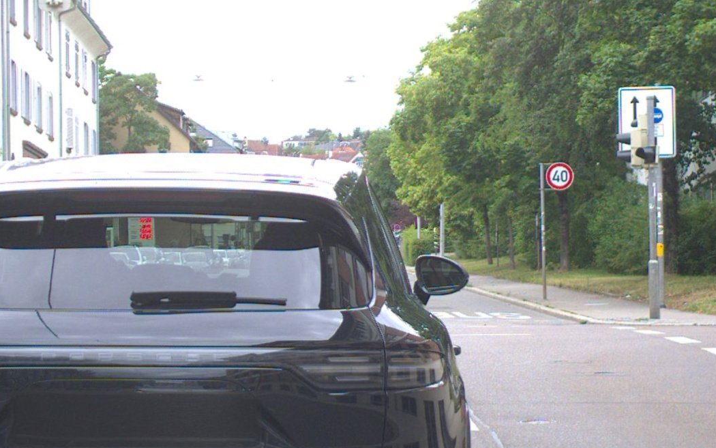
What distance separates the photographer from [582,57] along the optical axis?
5160cm

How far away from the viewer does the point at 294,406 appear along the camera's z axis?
6543 mm

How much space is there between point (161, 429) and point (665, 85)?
1405 inches

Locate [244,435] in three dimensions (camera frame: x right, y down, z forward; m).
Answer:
(-0.31, 0.58, 6.41)

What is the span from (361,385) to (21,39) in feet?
234

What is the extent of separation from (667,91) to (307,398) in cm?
3578

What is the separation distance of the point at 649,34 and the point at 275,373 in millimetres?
40776

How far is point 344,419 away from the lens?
21.3 feet

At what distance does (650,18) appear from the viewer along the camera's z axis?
43806 millimetres

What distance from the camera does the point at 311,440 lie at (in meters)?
6.56

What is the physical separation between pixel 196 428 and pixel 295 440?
12.1 inches

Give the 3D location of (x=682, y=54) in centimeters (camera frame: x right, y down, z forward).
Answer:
(588, -305, 4236)

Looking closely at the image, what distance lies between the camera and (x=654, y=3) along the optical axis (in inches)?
1725

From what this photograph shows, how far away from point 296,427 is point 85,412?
58 centimetres

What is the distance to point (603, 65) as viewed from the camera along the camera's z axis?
5162 cm

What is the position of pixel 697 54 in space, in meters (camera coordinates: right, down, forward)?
(6.14, -3.05, 42.31)

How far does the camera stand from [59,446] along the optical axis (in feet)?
21.0

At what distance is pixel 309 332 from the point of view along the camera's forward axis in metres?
6.50
